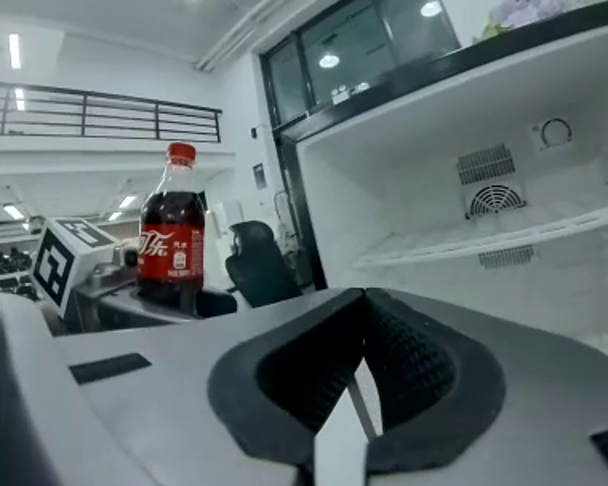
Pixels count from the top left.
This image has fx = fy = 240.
Can you tell how far the shelf seen at [506, 227] is from the camera? Answer in a sentence.
Answer: The camera's distance to the shelf seen at [506, 227] comes out to 0.7 ft.
Find the distance between the point at [244, 199] and the point at [234, 27]. Answer in a sentence.
Answer: The direct distance between the point at [244, 199] and the point at [234, 27] works out to 10.5 ft.
How far does the camera sit from the point at [364, 16]? Answer in a sentence.
Answer: The distance between the lens and the point at [364, 16] is 8.4 ft.
